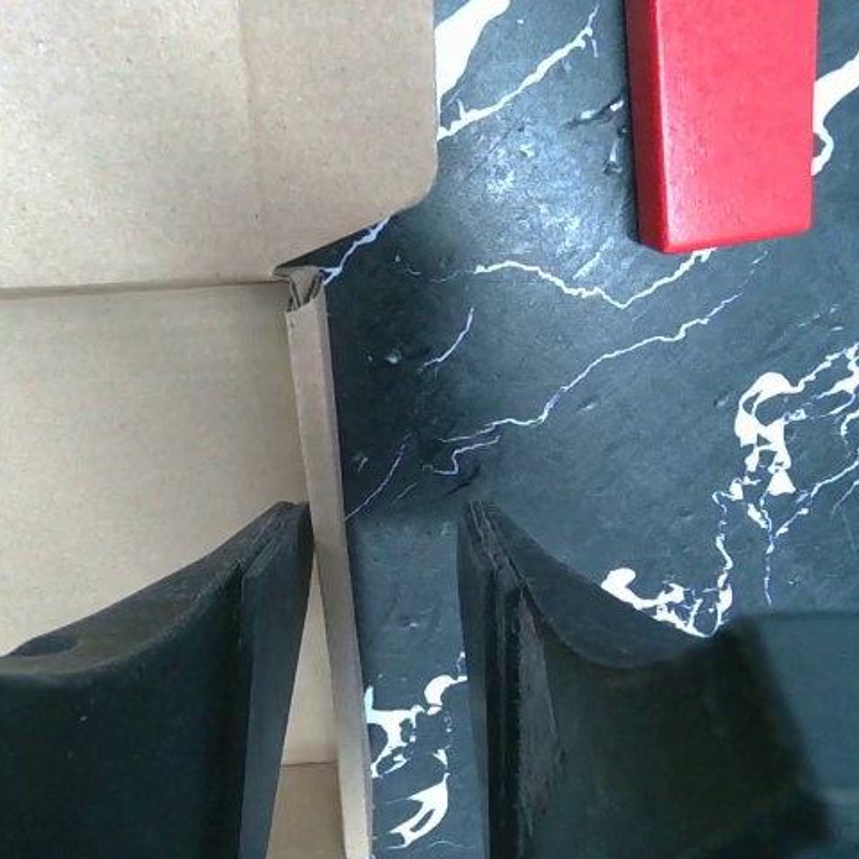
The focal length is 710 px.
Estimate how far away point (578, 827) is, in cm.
7.1
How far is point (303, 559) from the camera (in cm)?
15.0
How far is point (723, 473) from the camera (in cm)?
16.3
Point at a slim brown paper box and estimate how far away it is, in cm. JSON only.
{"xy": [72, 412], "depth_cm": 14.8}
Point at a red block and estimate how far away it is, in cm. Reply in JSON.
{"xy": [722, 70], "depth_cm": 11.8}
